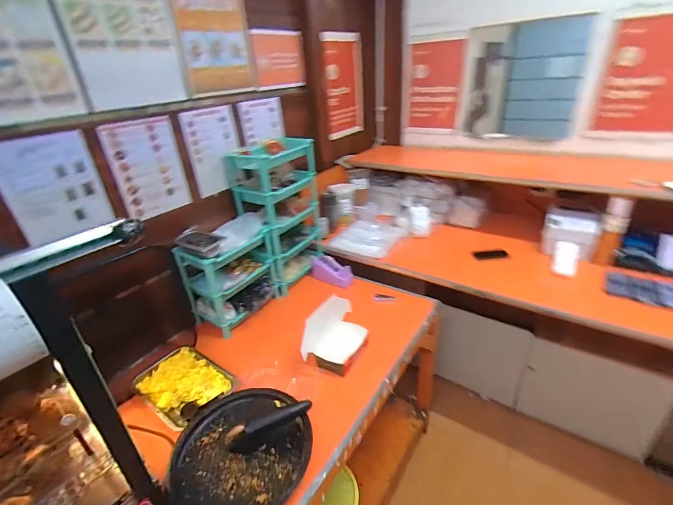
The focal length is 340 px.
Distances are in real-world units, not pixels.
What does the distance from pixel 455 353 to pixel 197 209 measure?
1646 millimetres

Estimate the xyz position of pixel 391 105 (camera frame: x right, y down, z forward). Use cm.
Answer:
(32.8, -87.3, 200.8)

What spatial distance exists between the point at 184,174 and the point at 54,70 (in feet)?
1.377

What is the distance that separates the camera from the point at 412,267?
153.2 cm

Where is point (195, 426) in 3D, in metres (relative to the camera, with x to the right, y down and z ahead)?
(-0.379, 0.467, 0.910)

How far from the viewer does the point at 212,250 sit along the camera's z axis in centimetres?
117.7

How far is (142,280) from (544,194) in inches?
69.25

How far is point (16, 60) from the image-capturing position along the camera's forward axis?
0.765m

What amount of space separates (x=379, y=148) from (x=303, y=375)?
1.352m

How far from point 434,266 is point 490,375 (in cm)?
82.1

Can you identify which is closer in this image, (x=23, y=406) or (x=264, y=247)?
(x=23, y=406)

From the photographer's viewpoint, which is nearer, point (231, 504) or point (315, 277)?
point (231, 504)

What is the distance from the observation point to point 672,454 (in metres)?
1.477

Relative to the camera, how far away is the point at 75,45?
2.812ft

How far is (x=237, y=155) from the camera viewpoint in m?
1.256

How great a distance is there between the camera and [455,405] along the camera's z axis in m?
1.941

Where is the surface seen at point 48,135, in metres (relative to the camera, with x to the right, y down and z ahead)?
(-0.745, -0.302, 0.875)

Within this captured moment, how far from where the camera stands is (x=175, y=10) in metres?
1.036

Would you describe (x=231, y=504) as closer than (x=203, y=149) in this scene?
Yes

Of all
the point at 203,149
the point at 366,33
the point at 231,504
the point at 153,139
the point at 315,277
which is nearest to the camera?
the point at 231,504

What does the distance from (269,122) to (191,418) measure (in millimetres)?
1140

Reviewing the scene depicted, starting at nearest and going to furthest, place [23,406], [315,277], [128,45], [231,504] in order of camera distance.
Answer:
[23,406], [231,504], [128,45], [315,277]

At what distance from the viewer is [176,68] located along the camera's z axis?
1.066m
